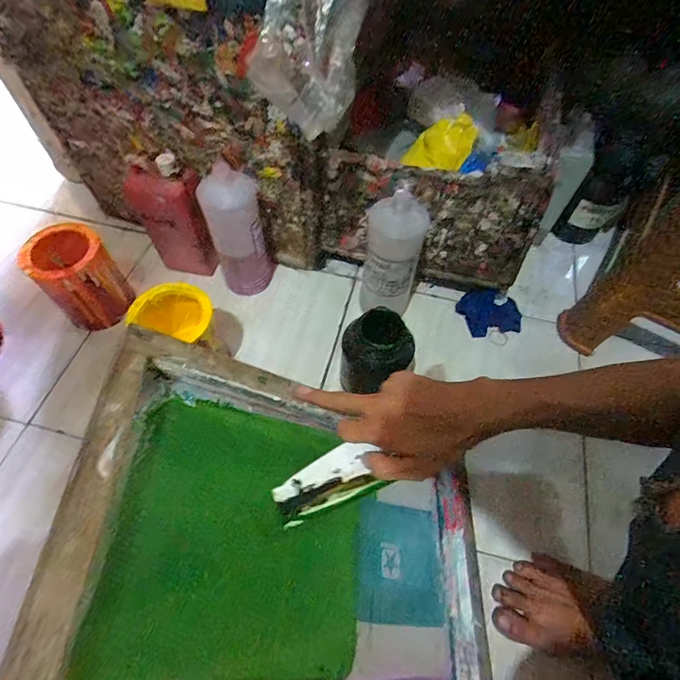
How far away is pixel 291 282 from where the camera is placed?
766mm

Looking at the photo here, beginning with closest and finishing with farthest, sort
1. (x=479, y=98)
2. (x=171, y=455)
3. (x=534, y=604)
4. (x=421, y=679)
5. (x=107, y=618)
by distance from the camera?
(x=107, y=618) → (x=171, y=455) → (x=421, y=679) → (x=534, y=604) → (x=479, y=98)

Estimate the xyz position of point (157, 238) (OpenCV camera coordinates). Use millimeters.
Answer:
(-303, -169, 699)

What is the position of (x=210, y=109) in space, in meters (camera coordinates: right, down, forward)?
(-0.163, -0.292, 0.532)

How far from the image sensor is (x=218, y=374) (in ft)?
1.28

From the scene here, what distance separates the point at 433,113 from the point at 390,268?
259 mm

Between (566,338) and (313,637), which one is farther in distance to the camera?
(566,338)

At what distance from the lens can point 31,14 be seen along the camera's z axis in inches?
19.50

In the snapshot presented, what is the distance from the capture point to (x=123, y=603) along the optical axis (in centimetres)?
31.1

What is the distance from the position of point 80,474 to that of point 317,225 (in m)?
0.50

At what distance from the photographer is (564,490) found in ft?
1.97

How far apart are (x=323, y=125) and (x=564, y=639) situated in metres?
0.60

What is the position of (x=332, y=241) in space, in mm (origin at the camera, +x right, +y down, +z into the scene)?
(-13, -167, 712)

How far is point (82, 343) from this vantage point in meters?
0.69

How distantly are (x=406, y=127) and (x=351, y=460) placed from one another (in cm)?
55.0

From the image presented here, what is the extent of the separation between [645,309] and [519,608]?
1.433 ft

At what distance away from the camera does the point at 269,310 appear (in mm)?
735

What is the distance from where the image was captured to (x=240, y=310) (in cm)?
72.2

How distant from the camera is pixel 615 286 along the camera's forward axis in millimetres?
624

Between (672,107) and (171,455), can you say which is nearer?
(171,455)

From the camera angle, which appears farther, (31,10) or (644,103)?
(644,103)

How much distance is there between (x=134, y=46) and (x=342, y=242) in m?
0.38

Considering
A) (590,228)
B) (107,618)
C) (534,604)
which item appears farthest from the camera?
(590,228)
